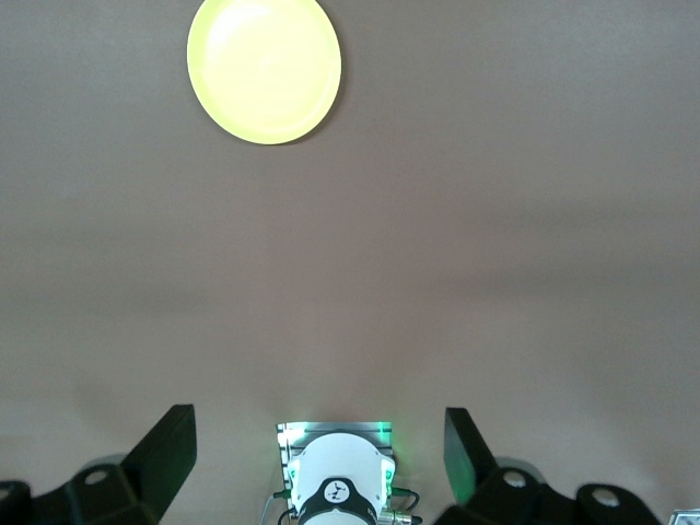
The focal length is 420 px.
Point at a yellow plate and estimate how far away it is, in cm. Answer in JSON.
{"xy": [264, 57], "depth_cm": 51.6}
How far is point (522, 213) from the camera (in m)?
0.585
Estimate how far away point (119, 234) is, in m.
0.606
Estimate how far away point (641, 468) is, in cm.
74.5
